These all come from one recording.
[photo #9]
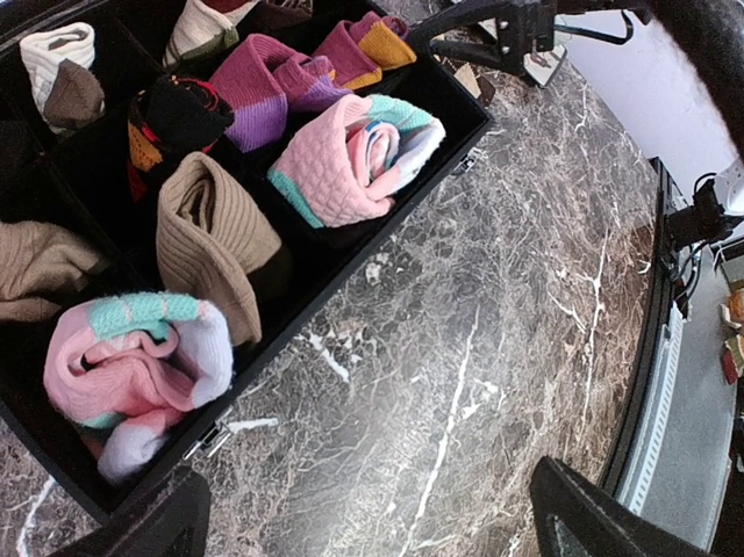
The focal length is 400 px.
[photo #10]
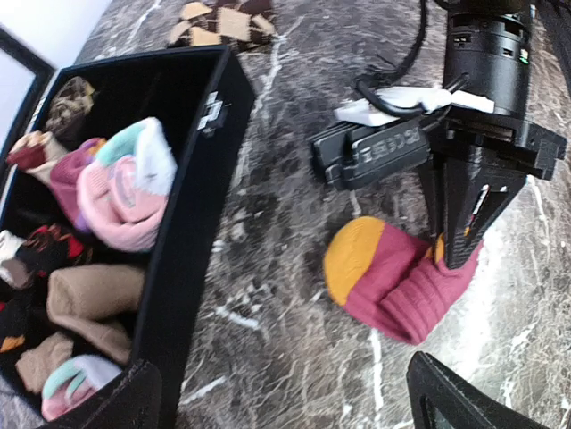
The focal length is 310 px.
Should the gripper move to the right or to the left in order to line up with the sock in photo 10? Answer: Right.
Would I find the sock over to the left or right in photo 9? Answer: Left.
